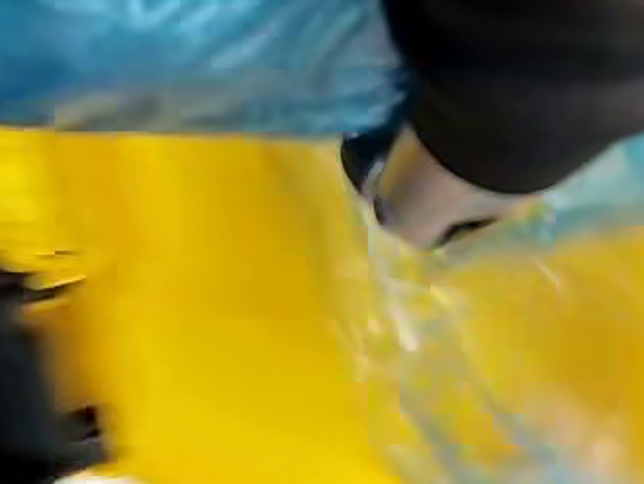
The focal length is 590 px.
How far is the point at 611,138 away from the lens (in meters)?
0.08

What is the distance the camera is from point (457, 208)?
0.10 metres

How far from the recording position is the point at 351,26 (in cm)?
8.5

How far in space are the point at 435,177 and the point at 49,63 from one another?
2.30 inches

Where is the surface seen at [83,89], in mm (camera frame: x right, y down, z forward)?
(-33, -21, 81)

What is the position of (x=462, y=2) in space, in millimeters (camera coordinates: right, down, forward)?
(16, -26, 62)

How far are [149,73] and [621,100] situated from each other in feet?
0.20

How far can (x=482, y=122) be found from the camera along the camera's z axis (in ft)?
0.25

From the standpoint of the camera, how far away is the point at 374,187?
0.11m

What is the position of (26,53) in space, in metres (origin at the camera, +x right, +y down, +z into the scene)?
(-0.040, -0.025, 0.078)

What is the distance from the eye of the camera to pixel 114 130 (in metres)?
0.10

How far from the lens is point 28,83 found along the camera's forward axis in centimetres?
8.1

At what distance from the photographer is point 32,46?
7.7 centimetres

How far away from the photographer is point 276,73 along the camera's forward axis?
88mm
